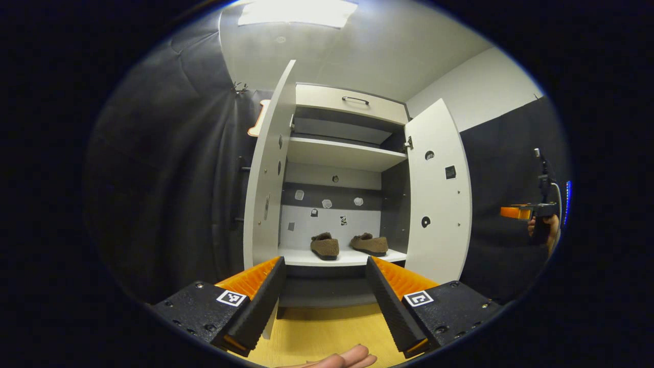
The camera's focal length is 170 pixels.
Which object has the greater depth, pixel (399, 230) or pixel (258, 184)?
Pixel (399, 230) is the farther one.
depth from camera for pixel (221, 233)
Looks like 27.2 inches.
I need to know which is nearer the camera, pixel (358, 69) or pixel (192, 176).
Looks like pixel (192, 176).
How much distance separates the camera from pixel (391, 121)?
Pixel (391, 121) sits about 24.5 inches away.
How far do you reckon pixel (221, 233) is from pixel (192, 176)?
That's roughly 14.4 inches.
